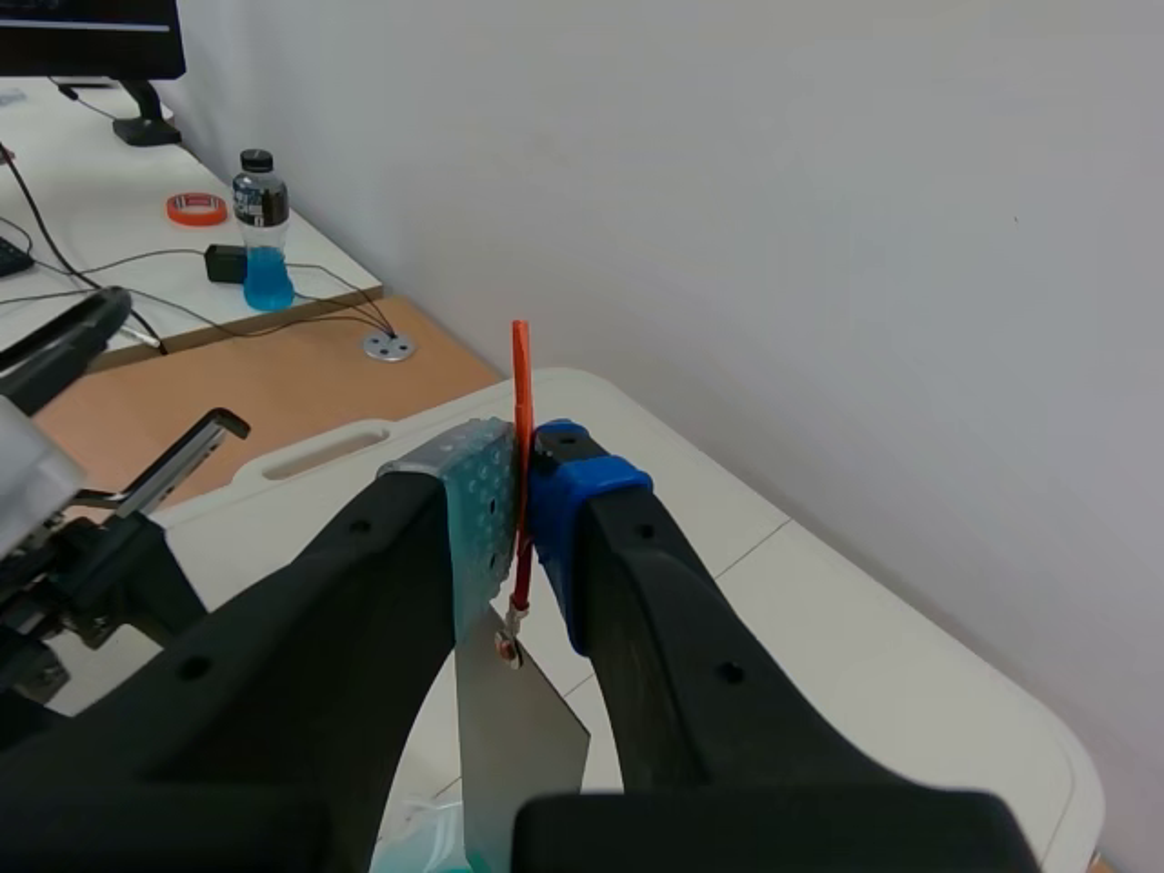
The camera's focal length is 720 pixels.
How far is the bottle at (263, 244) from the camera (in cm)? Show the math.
Actual span ≈ 22.6 cm
Opposite edges: (258, 149), (267, 309)
Span in pixels = √((267 − 258)² + (309 − 149)²) = 160 px
Distance = focal length × actual span / span in pixels = 720 × 22.6 / 160 = 101.7 cm
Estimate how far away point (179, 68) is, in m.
1.212
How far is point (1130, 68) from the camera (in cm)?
45.7
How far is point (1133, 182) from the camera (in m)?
0.476
